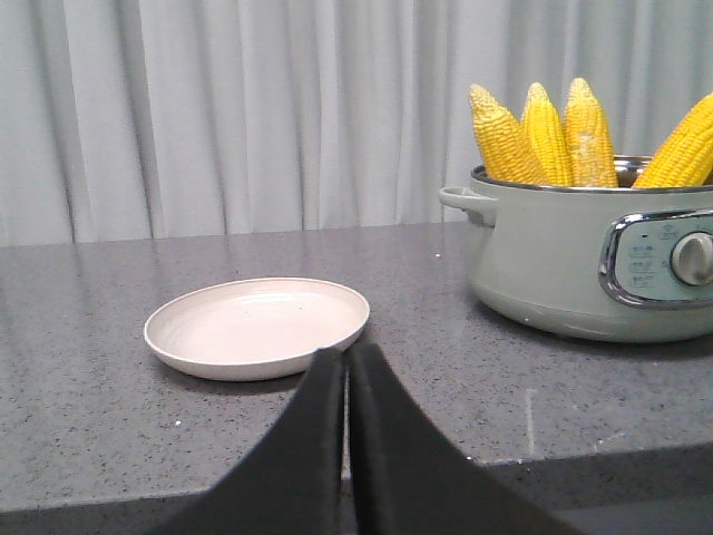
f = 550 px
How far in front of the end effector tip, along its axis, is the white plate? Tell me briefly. About 34.1 centimeters along the axis.
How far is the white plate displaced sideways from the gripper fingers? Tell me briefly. About 8.0 centimeters to the left, I think.
